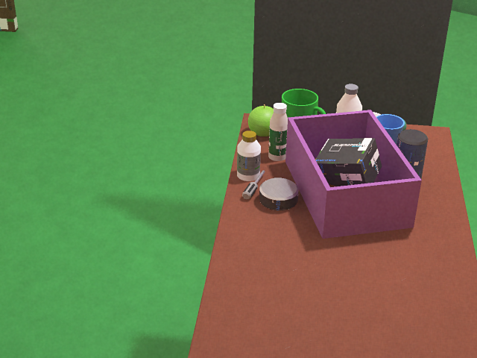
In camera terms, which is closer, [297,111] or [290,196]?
[290,196]

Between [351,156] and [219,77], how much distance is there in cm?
251.0

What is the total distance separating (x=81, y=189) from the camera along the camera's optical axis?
10.690 feet

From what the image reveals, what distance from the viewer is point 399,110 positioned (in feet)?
7.916

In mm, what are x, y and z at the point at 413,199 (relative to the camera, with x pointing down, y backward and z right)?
(42, -1642, 359)

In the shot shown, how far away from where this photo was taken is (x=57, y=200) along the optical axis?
319.5 cm

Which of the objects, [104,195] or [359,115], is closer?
[359,115]

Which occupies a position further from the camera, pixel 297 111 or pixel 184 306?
pixel 184 306

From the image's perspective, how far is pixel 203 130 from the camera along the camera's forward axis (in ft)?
12.033

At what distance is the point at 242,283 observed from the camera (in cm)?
153.1

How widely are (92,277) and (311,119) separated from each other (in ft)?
4.211

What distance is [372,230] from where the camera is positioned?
5.462 ft

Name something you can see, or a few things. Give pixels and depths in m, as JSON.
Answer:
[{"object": "bottle", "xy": [248, 157], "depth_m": 1.788}, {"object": "can", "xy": [279, 194], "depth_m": 1.720}]

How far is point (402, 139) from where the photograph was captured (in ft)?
5.739

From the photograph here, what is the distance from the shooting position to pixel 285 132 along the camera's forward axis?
73.12 inches

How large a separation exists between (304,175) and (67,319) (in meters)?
1.232

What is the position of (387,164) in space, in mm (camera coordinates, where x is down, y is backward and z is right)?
(-32, -1771, 329)

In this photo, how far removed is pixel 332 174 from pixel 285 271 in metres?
0.254
